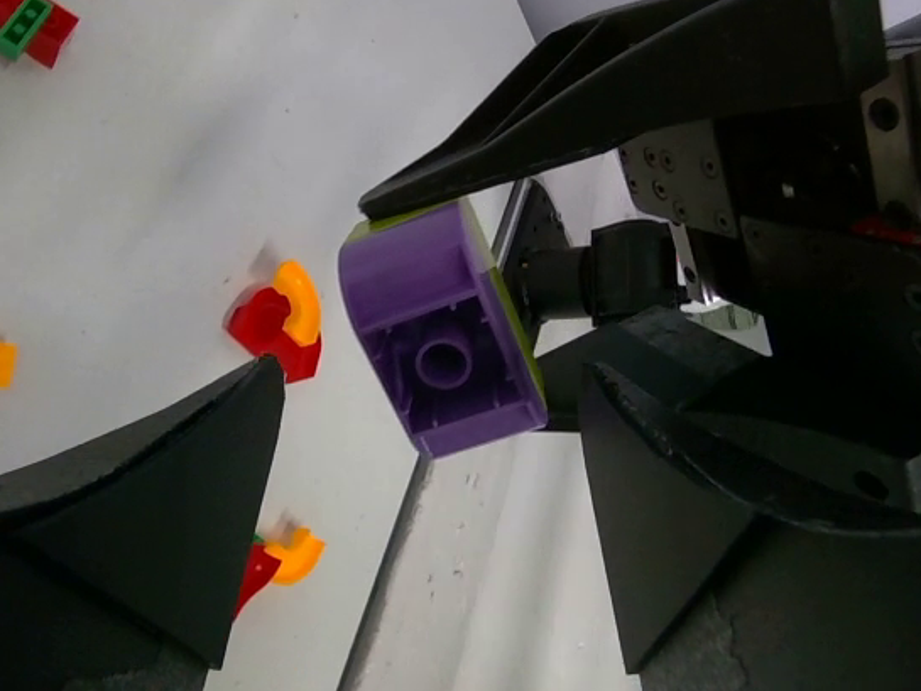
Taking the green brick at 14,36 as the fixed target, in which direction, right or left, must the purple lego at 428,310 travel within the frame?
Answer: left
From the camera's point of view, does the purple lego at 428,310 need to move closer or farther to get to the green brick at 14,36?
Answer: farther
